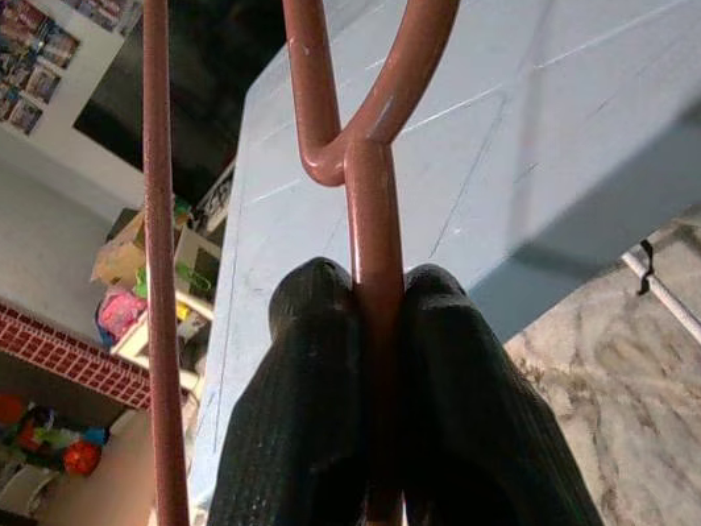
Question: What's the 3D distance pixel (580, 342) to pixel (352, 286)?
[A] 68.4 centimeters
[B] 256.0 centimeters
[C] 164.9 centimeters
[D] 106.2 centimeters
Answer: D

Question: Pixel (580, 342) closer than 50 centimeters to the lens?
[A] Yes
[B] No
Answer: B

Question: Between pixel (593, 29) and pixel (637, 459), how much farther out is the latter?
[A] 61.0 centimeters
[B] 109.8 centimeters
[C] 197.6 centimeters
Answer: A

Question: From pixel (637, 459), how far is pixel (513, 116)?
[A] 119.2 centimeters
[B] 79.1 centimeters
[C] 179.7 centimeters
Answer: B

